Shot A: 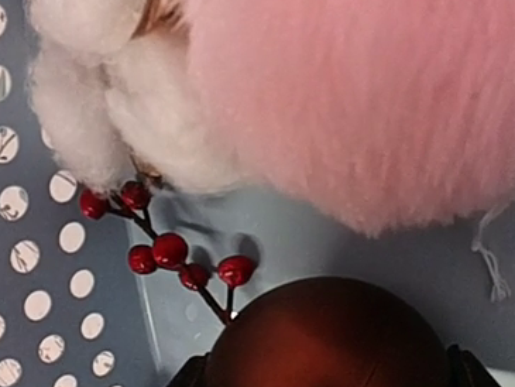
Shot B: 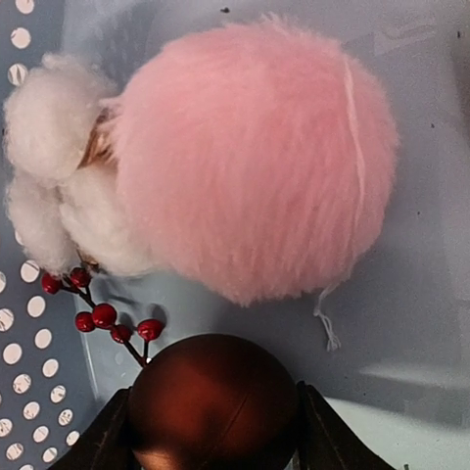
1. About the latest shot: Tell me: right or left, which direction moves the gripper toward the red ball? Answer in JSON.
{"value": "left"}
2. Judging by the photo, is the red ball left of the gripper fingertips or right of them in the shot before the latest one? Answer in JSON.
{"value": "left"}
